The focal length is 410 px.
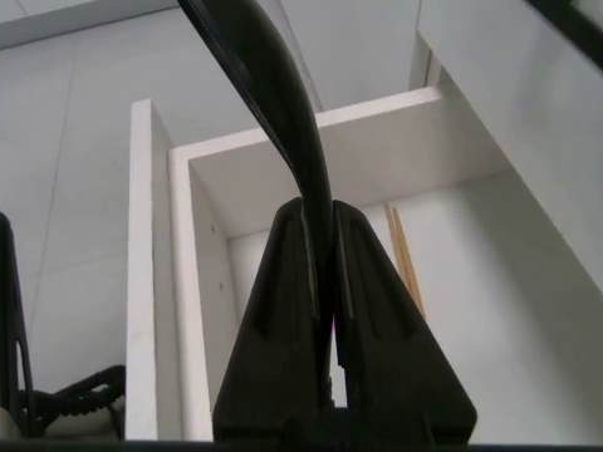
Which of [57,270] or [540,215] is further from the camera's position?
[57,270]

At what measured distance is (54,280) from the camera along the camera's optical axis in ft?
2.955

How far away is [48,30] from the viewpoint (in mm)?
1365

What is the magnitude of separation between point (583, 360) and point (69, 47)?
1.659 m

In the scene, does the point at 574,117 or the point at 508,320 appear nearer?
the point at 574,117

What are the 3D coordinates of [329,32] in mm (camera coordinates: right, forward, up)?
(42, 608, 289)

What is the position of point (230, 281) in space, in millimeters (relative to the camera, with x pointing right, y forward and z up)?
(-73, 418, -57)

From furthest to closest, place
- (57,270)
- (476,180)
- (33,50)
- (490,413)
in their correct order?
(33,50)
(57,270)
(476,180)
(490,413)

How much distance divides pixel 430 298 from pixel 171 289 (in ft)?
0.793

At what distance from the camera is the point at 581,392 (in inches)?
13.01

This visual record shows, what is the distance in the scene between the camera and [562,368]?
0.342m

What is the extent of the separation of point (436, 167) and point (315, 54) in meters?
0.429

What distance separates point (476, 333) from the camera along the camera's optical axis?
368 mm

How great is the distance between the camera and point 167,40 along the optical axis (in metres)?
1.309

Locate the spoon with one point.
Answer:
(264, 87)

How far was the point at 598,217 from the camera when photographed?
0.189m

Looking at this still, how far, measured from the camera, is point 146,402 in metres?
0.208

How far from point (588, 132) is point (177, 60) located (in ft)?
4.158
